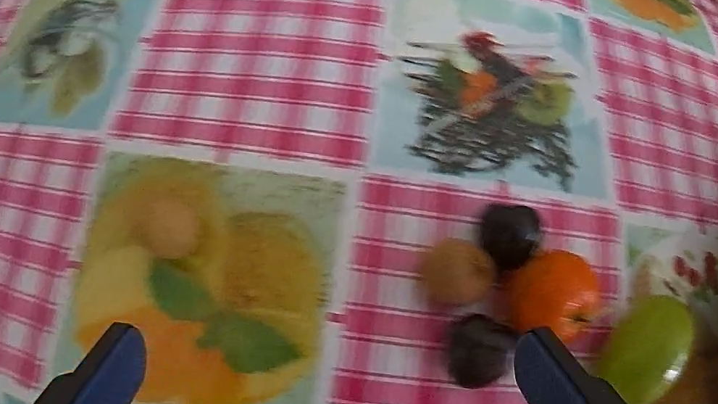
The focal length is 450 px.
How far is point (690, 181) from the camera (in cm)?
18.5
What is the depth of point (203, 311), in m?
0.170
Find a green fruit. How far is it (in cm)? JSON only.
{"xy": [646, 351], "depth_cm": 12.9}
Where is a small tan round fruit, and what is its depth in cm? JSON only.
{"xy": [457, 273], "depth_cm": 15.0}
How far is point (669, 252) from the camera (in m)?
0.172
